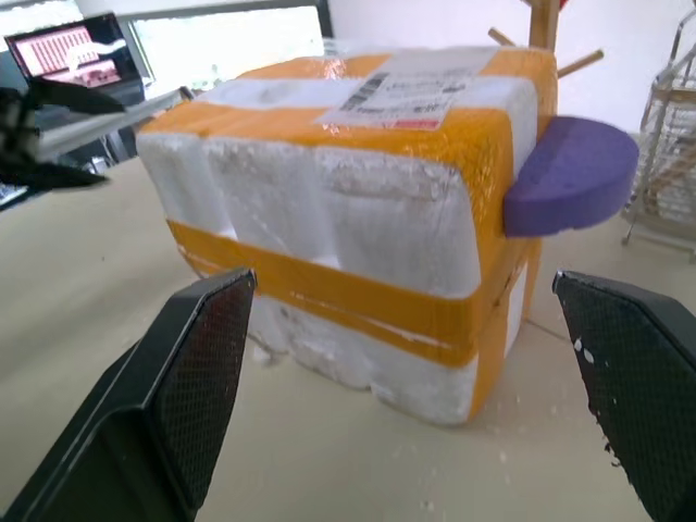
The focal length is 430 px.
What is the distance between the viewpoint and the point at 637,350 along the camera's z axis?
0.237ft

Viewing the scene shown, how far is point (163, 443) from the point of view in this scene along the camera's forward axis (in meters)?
0.059

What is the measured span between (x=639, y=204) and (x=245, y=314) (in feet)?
1.459

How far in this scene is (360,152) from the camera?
0.175 meters

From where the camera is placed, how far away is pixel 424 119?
186 millimetres

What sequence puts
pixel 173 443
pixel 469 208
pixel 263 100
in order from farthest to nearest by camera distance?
1. pixel 263 100
2. pixel 469 208
3. pixel 173 443

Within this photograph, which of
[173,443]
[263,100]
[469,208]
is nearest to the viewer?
[173,443]

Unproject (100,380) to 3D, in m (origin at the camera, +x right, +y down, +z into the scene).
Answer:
(-0.035, 0.017, 0.061)

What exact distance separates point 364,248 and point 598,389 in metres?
0.127

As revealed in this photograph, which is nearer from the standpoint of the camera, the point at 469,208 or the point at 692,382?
the point at 692,382

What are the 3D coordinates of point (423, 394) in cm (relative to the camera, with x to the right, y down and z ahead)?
(4.9, 8.2, 25.9)

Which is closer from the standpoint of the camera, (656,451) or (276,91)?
(656,451)

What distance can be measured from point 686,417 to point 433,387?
0.636ft

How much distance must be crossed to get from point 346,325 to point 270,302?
0.065 metres

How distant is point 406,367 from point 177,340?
19.9 cm

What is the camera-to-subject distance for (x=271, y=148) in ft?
0.669

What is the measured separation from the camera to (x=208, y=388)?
0.237 ft

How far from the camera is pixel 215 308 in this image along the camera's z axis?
79mm

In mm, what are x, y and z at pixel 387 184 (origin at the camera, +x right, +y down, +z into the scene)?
(18, -30, 171)

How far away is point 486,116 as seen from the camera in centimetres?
17.6

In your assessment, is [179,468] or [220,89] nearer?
[179,468]

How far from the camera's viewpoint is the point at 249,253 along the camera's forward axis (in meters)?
0.267
